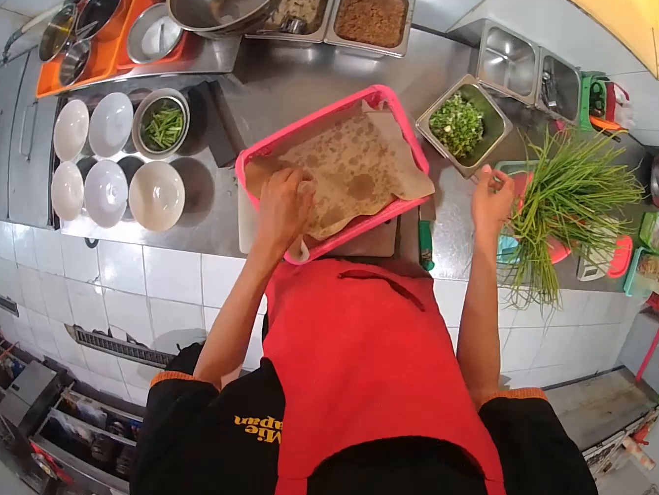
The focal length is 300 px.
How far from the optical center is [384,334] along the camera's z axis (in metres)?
0.357

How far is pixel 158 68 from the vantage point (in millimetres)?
457

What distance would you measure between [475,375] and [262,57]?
79.0cm

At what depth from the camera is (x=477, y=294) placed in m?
0.448

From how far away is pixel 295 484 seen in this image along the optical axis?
6.79 inches

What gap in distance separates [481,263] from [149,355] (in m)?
2.171

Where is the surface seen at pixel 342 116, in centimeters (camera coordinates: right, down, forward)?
(1.9, -27.0, 58.7)

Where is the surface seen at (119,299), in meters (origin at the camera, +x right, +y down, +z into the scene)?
(-1.434, 0.327, 1.670)

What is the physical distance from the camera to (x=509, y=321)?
1.761 metres

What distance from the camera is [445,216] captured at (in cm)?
68.9

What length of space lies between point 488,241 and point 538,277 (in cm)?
23.6

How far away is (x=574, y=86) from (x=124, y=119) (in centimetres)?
119.0

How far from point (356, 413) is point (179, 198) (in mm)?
572

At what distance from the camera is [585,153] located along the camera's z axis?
45.5 centimetres

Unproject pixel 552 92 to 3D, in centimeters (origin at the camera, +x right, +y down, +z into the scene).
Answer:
(55.4, -41.4, 54.9)

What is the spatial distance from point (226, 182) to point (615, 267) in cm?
125.9

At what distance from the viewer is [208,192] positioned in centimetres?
64.1

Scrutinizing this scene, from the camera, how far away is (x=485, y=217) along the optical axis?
1.482ft
